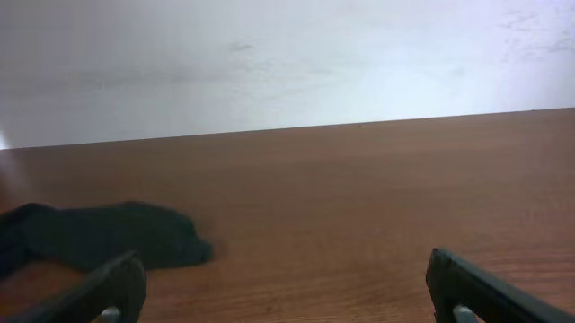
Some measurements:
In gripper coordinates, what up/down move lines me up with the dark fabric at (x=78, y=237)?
14.2 centimetres down
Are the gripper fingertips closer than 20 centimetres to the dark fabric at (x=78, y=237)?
Nope
